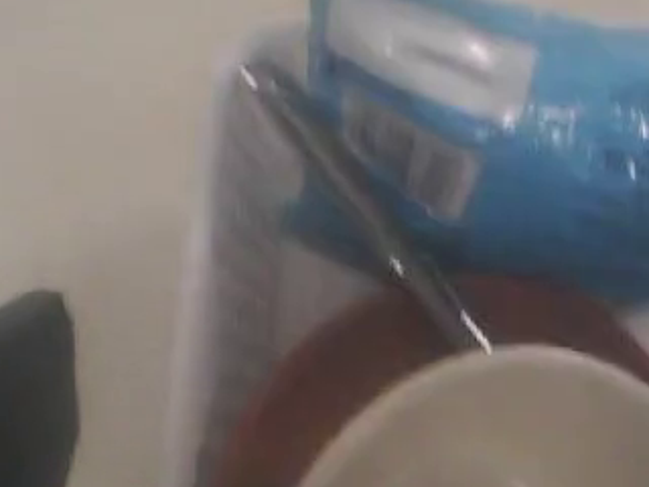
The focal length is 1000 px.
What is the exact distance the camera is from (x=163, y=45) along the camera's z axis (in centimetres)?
34.3

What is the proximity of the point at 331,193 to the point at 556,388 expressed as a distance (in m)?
0.075

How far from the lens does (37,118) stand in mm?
339

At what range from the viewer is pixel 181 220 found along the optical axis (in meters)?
0.329

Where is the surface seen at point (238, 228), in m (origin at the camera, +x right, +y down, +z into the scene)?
(-0.022, -0.004, 0.263)

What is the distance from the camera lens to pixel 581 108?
0.709 feet

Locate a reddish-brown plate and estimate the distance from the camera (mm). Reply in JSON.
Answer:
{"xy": [295, 394], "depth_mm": 243}

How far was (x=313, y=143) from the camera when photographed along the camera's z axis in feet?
0.800

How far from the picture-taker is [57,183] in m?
0.333

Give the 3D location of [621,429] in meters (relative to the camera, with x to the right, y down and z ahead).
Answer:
(0.063, 0.039, 0.215)

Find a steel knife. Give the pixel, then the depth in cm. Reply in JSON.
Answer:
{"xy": [368, 212], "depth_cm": 24.9}

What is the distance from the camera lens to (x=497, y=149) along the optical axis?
22.0 centimetres

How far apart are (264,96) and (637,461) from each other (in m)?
0.117

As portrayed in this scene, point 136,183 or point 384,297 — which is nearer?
point 384,297

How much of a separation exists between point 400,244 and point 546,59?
0.061 m

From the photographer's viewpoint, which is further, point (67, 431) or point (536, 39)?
point (536, 39)

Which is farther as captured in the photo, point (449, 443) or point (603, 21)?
point (603, 21)

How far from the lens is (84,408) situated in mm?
317

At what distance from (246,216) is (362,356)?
4.9cm
